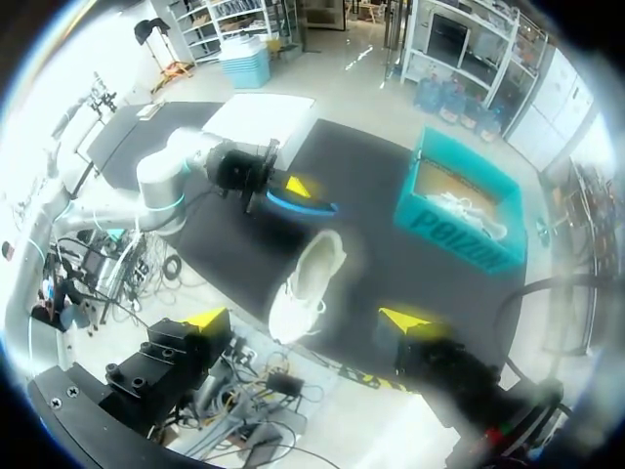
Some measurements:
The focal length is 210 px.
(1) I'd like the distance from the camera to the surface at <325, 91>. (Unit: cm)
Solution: Close to 196.4 cm.
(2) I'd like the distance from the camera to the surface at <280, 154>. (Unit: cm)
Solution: Close to 56.8 cm.
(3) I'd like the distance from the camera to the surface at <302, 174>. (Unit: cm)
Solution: Close to 62.7 cm.
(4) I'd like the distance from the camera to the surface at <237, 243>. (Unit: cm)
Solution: Close to 56.9 cm.
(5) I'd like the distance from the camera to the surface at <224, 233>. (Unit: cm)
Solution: Close to 58.6 cm.
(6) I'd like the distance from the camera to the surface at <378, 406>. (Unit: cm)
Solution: Close to 91.3 cm.
